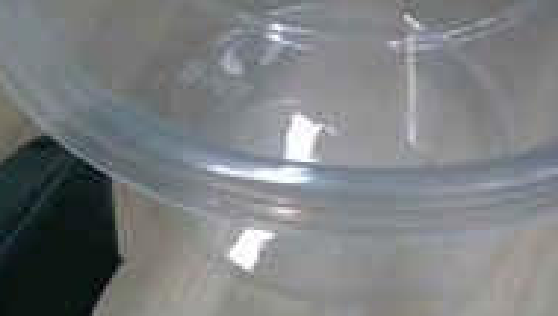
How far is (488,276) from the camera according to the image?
0.475ft

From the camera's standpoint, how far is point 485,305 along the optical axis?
14.1 cm

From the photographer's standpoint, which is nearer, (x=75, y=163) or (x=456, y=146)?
(x=75, y=163)

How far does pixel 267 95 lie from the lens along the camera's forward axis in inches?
6.30

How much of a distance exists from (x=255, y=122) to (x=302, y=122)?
12 mm

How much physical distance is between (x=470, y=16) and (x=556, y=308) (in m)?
0.071

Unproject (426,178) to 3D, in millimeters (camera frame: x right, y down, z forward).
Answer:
(15, 2, 63)

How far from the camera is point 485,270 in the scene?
0.145 meters

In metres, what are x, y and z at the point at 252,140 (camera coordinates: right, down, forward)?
(-0.006, -0.004, 0.149)

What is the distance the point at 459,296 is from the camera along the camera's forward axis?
0.466ft

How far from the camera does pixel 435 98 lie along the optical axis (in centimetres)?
15.9

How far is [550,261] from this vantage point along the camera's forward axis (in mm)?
146

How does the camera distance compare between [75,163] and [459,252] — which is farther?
[459,252]

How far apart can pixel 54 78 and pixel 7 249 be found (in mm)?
20

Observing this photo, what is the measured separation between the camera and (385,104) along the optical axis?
6.27 inches

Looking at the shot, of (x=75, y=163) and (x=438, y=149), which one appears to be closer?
(x=75, y=163)

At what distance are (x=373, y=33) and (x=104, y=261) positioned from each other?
0.331ft

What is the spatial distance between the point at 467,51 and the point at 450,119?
19mm

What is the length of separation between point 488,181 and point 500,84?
0.097 metres

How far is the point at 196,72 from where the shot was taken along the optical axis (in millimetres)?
160

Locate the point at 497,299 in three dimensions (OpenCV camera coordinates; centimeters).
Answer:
(4.9, 3.1, 14.2)
